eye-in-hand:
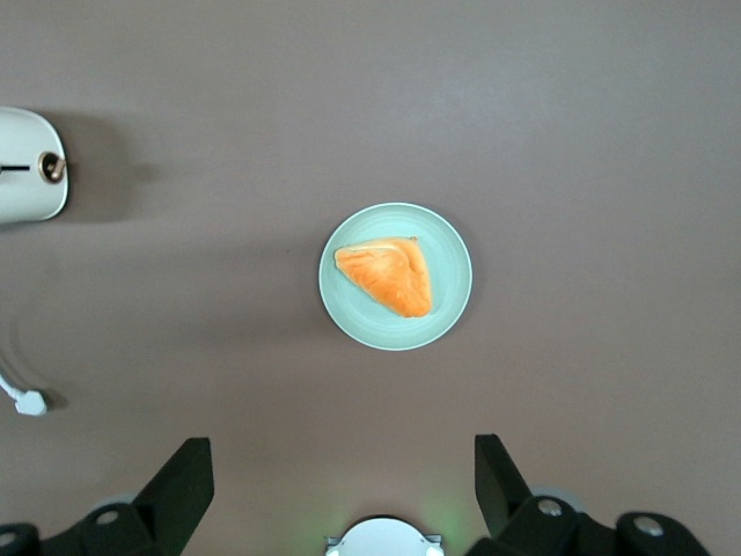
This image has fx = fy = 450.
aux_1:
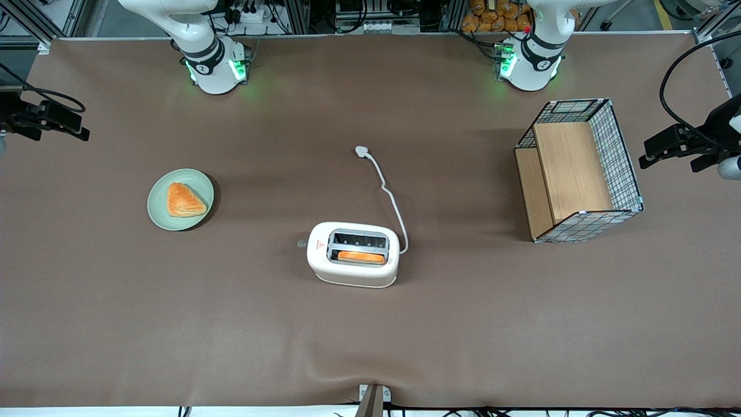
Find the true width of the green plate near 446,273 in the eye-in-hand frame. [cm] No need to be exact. I'd put it at 20 centimeters.
